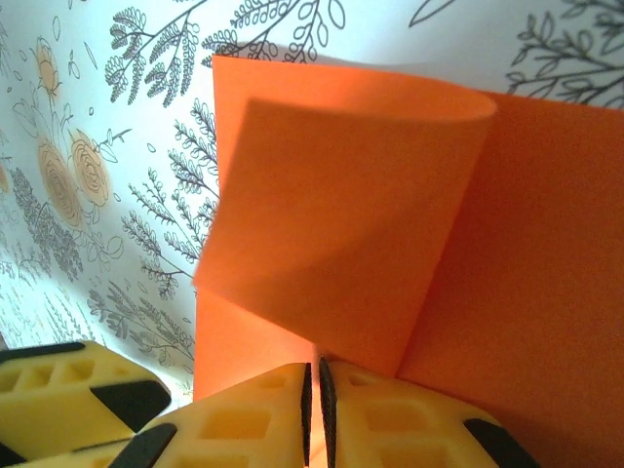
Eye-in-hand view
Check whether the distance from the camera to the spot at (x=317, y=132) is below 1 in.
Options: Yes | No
No
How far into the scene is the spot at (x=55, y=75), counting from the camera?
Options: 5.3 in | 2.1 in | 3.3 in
5.3 in
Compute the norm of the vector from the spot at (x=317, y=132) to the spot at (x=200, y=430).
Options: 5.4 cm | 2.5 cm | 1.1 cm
5.4 cm
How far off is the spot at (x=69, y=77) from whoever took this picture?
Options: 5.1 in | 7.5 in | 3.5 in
5.1 in
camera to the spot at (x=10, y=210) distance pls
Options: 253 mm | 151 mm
253 mm
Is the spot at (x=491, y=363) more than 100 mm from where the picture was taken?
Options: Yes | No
No
